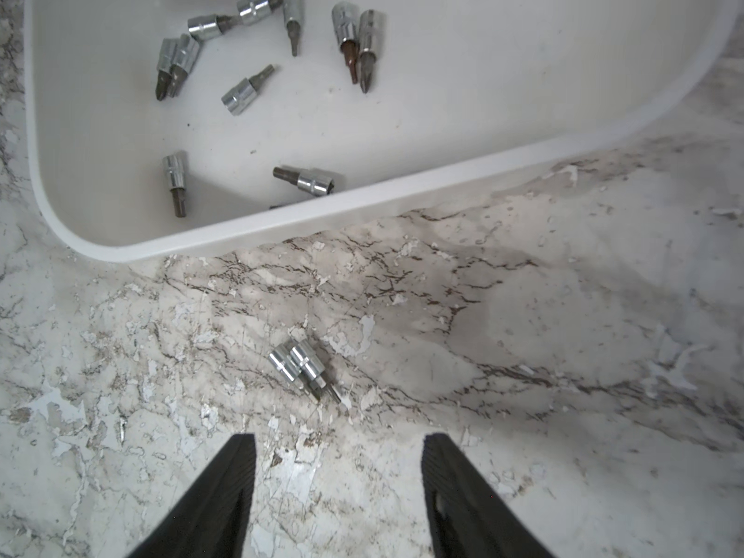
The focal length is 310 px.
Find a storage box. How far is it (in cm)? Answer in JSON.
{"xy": [486, 106], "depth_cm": 15.2}
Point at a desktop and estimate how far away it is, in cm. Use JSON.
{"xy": [75, 386], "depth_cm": 19.6}
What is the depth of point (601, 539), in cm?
13.1
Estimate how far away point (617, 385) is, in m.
0.134
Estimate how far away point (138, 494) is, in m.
0.180
